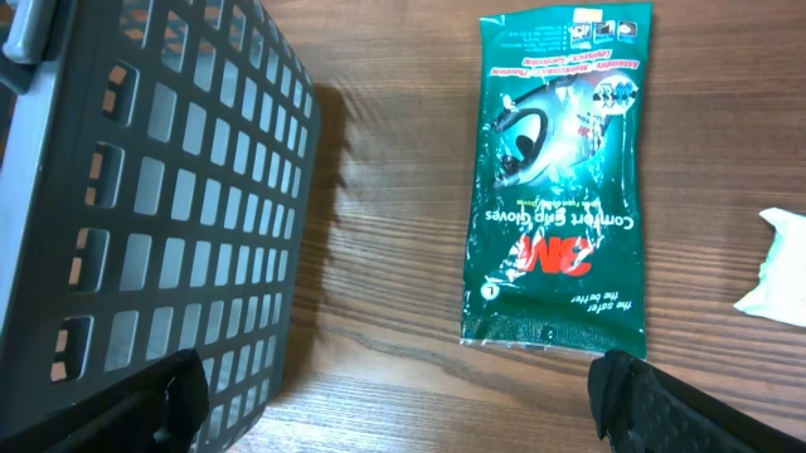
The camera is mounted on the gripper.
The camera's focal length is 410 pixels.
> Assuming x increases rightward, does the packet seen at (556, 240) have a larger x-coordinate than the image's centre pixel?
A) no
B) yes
B
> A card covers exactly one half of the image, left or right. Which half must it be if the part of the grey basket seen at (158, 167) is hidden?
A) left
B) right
A
